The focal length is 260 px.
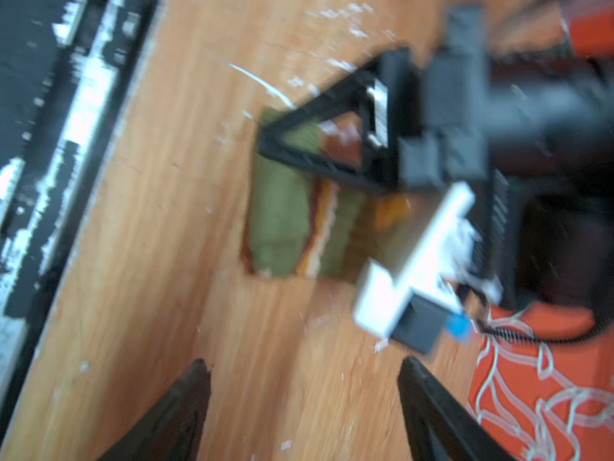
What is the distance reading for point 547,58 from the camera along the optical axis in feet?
0.36

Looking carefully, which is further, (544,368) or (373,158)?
(544,368)

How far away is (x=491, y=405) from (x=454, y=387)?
0.487 feet

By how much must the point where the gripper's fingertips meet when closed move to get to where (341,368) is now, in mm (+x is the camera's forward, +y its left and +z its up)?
(165, -36, -80)

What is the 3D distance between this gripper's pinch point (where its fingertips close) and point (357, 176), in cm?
8.6

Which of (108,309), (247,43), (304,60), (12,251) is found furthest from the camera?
(304,60)

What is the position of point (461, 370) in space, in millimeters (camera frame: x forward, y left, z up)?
(516, -303, -256)

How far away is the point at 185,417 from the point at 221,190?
10.8 cm

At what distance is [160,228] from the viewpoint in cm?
13.7

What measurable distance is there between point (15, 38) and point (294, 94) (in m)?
0.13

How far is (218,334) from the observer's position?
6.65 inches

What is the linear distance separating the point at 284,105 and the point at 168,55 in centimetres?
7.1

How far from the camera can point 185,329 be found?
155 mm

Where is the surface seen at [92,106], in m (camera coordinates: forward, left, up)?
(0.114, 0.097, 0.052)

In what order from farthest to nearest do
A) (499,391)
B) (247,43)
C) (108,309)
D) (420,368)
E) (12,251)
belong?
(499,391) > (247,43) > (108,309) > (12,251) > (420,368)

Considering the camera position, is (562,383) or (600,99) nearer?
(600,99)

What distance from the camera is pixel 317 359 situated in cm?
23.6

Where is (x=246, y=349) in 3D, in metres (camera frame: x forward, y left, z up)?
(0.185, 0.043, -0.078)

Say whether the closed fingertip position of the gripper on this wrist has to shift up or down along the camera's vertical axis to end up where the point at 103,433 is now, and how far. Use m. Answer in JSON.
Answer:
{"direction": "down", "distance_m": 0.051}

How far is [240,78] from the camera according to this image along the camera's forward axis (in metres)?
0.15

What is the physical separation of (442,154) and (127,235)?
0.15 m

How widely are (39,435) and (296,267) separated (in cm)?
14.9

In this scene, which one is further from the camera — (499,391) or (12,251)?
(499,391)

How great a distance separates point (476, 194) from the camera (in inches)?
5.01

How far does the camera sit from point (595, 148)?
114 mm

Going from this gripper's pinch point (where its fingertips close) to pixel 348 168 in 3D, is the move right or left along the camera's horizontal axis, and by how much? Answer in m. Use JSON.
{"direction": "right", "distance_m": 0.023}

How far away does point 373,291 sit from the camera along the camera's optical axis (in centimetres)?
13.3
